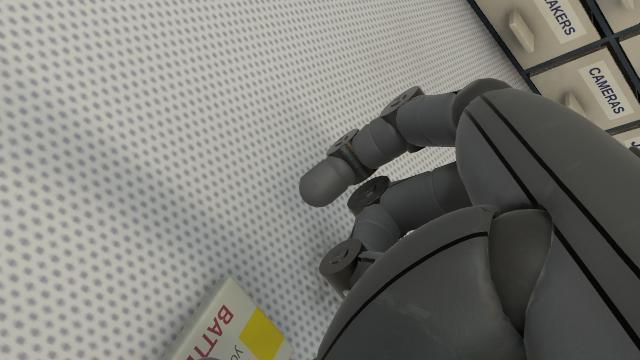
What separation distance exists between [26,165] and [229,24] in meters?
0.102

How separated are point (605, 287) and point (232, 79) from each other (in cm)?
17.6

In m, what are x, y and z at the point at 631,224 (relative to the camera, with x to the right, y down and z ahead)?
(0.037, 0.005, 0.070)

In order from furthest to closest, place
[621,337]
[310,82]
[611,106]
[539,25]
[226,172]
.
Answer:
[611,106]
[539,25]
[310,82]
[226,172]
[621,337]

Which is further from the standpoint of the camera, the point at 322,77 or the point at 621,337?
the point at 322,77

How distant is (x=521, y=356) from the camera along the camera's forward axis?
0.078 meters

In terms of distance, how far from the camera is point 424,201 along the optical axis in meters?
0.141

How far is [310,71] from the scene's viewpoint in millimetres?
259

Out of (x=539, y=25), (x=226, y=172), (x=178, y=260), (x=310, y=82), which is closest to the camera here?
(x=178, y=260)

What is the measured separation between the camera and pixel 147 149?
0.605 ft

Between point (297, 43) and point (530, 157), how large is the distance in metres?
0.183

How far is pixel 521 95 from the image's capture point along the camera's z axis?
10.7 centimetres

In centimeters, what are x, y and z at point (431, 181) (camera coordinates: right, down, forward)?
(2.7, 0.0, 14.1)

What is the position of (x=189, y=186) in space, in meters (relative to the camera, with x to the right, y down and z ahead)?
(-0.043, 0.002, 0.193)

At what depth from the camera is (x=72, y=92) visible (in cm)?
17.0

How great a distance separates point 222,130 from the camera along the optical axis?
0.210 metres

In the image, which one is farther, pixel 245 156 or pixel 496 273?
pixel 245 156

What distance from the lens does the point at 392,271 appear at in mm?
85

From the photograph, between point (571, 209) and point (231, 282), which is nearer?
point (571, 209)

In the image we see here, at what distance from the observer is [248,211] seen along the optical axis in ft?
0.686

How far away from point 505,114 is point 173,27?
141 millimetres

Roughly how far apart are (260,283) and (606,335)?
0.497 feet

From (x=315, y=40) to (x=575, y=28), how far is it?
0.788 ft
